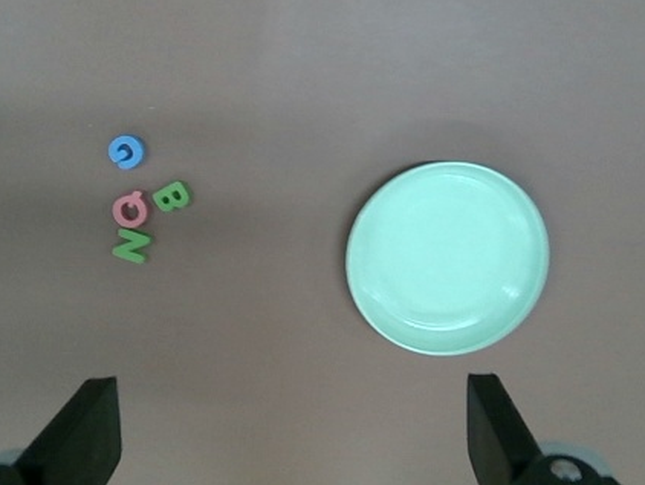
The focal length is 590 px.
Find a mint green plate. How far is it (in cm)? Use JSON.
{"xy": [448, 245], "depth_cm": 59.9}
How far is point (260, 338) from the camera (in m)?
0.611
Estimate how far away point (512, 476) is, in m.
0.113
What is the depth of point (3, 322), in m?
0.596
